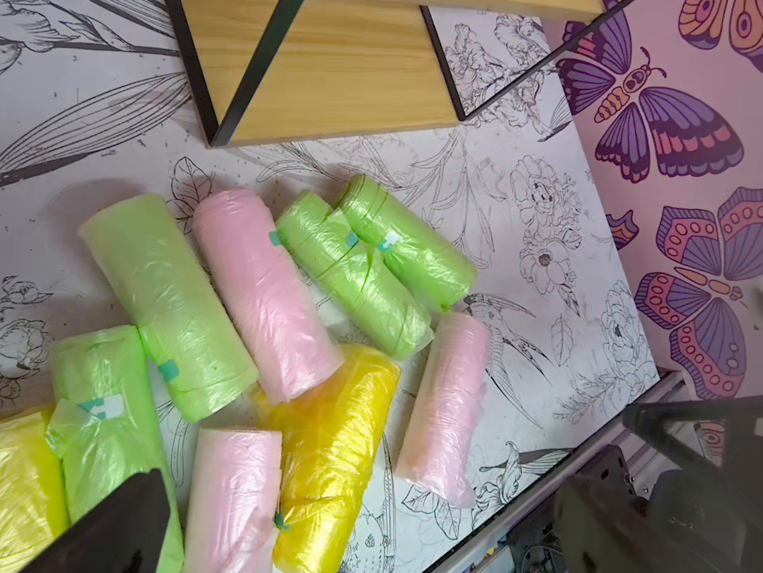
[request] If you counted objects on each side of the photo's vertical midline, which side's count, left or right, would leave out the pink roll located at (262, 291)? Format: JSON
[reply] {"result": "right"}
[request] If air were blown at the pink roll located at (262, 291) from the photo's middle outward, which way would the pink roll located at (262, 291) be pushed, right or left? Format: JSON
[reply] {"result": "left"}
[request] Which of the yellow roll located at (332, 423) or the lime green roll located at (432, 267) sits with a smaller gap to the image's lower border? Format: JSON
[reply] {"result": "the yellow roll"}
